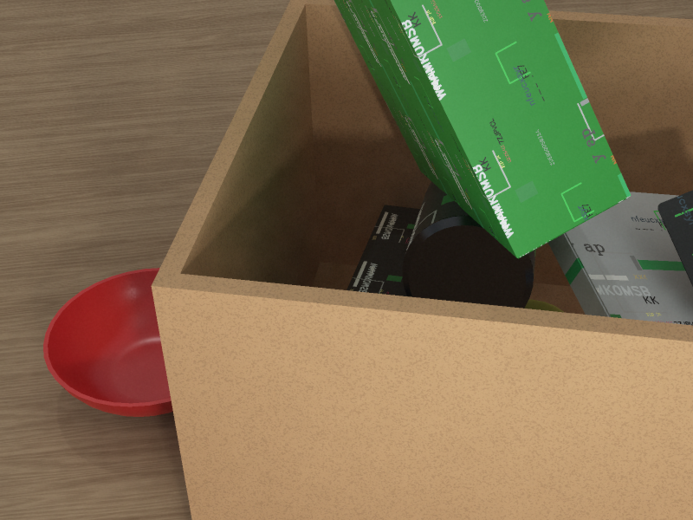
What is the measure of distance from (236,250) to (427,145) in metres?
0.122

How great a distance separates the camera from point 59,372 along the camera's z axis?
791 millimetres

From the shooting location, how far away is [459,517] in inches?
24.61

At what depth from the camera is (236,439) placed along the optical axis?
24.40 inches

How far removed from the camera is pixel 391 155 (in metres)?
0.842

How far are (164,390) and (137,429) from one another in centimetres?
3.5

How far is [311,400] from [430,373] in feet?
0.212

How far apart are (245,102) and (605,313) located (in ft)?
0.769

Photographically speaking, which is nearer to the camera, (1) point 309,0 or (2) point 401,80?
(2) point 401,80

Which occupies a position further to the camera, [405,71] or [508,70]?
[405,71]

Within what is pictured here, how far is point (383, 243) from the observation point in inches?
31.56

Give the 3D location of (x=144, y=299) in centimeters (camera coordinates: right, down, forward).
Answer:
(-14.5, 2.8, 85.9)

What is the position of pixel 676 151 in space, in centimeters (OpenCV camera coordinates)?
(21.9, -7.2, 79.6)

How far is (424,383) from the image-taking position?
0.568m

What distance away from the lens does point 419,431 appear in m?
0.590

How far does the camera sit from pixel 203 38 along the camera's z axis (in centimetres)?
120.4

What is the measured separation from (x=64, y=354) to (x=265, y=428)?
254 millimetres

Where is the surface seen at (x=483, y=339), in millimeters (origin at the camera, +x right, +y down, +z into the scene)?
(62, 36, 543)

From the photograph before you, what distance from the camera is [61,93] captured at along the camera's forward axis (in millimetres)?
1129

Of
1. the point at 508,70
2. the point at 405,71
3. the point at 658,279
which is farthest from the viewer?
the point at 658,279

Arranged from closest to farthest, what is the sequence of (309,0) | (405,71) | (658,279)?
(405,71), (658,279), (309,0)

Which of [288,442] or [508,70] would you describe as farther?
[288,442]

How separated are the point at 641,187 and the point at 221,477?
0.363 metres
